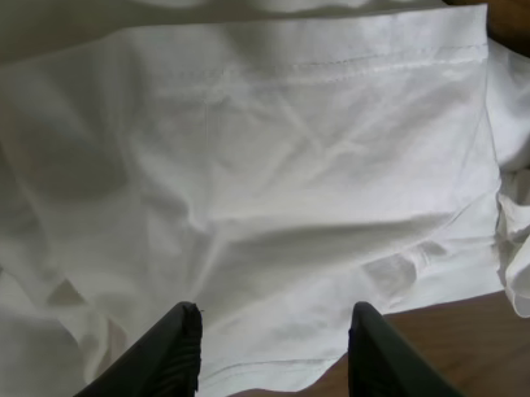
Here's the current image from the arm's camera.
Where's the cloth at pixel [214, 123] relative to you, gripper frame, all three ways?
Answer:
left: 1.8 cm, up: 2.2 cm and forward: 7.3 cm
